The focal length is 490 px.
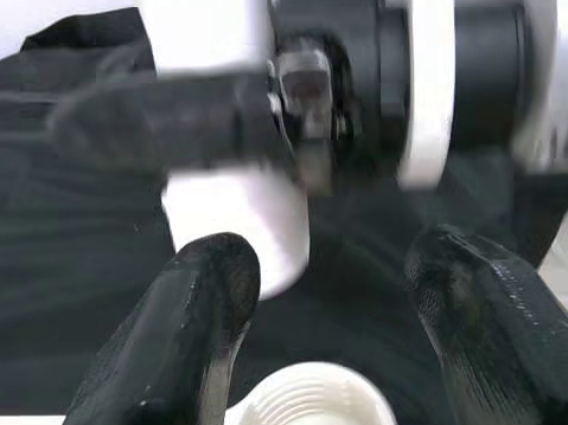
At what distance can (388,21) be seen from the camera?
0.11 metres

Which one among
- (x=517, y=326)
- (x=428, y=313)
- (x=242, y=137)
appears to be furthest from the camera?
(x=242, y=137)

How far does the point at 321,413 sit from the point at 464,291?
157 millimetres

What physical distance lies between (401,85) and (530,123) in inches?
1.41

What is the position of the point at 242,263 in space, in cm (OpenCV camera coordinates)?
(-0.8, 1.0, 9.4)

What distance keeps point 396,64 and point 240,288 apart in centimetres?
6.4

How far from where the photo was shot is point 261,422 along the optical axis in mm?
206

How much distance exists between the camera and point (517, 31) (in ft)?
0.37

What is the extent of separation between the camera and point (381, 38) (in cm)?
11.3

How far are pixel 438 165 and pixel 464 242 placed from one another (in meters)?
0.04

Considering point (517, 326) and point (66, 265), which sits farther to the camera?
point (66, 265)

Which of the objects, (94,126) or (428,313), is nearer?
(428,313)

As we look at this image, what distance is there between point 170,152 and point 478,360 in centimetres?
9.4

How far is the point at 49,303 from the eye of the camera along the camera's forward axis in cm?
28.7

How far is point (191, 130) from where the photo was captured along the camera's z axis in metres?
0.13

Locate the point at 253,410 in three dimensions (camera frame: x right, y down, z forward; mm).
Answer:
(-13, 84, 204)

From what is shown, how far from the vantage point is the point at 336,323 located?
24.6cm

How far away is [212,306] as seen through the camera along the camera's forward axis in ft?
0.23

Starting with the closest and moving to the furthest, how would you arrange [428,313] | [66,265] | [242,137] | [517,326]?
[517,326] → [428,313] → [242,137] → [66,265]

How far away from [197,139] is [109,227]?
0.23 meters

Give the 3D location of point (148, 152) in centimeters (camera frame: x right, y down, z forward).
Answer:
(-3.7, -1.7, 13.2)

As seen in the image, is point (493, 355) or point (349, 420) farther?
point (349, 420)

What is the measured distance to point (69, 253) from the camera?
0.32 m
